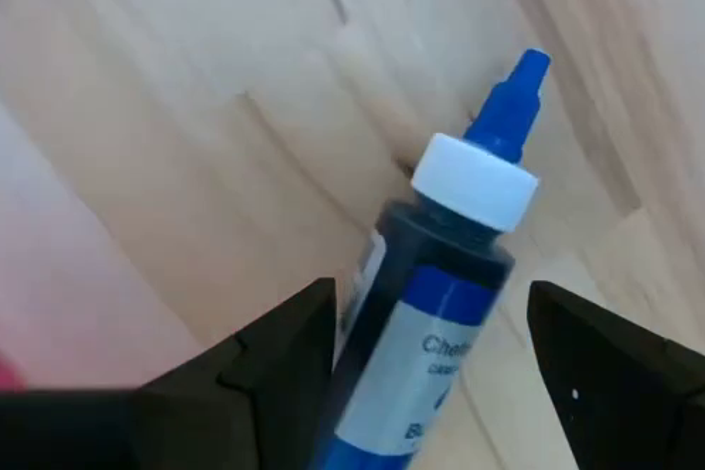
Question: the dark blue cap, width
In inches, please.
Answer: 0.4 inches

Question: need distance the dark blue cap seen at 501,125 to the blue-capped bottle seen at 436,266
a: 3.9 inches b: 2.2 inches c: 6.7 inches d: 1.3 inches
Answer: d

